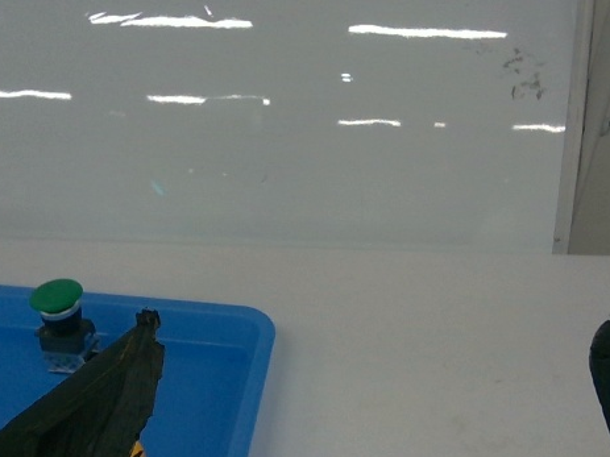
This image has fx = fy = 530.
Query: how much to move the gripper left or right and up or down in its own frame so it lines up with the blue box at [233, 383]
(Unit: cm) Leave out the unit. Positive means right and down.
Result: (-9.2, 25.8)
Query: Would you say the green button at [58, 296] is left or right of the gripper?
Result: left
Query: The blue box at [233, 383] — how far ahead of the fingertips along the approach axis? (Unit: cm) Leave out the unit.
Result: 22.9
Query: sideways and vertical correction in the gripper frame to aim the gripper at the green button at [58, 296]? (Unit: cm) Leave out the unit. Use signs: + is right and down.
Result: (-21.9, 17.6)
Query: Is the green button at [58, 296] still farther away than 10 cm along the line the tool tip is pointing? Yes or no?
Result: yes
